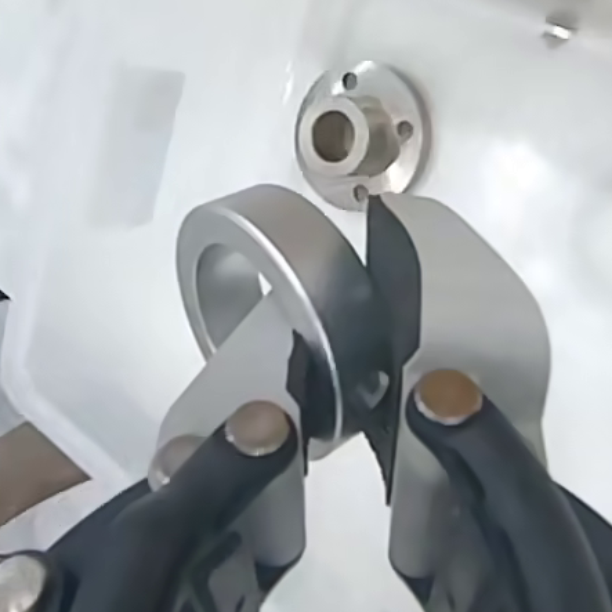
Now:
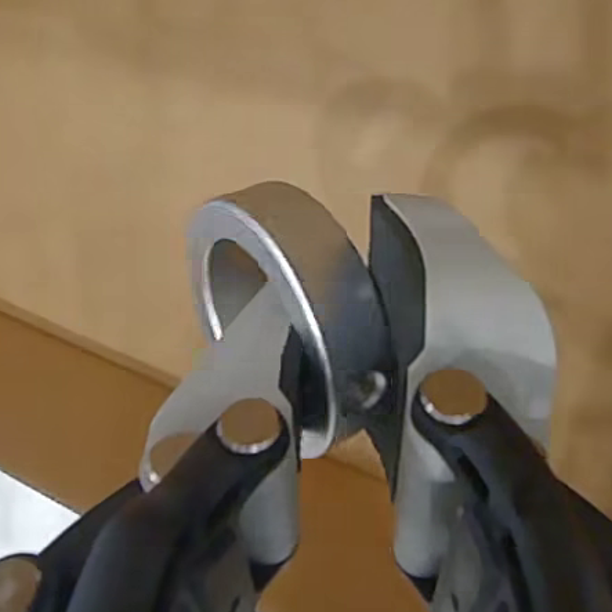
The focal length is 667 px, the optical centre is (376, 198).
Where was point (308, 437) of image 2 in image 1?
on the gripper
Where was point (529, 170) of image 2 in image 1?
out of view
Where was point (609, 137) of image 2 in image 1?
out of view
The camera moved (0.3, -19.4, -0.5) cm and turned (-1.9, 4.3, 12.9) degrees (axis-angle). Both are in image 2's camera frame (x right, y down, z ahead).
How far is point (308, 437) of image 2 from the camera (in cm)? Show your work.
Same point in image 1: it moves with the camera, so can't triangulate
Depth by eye: about 10.7 cm
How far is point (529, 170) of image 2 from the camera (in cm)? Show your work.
Same point in image 1: out of view, so can't triangulate
Depth by eye: about 19.0 cm
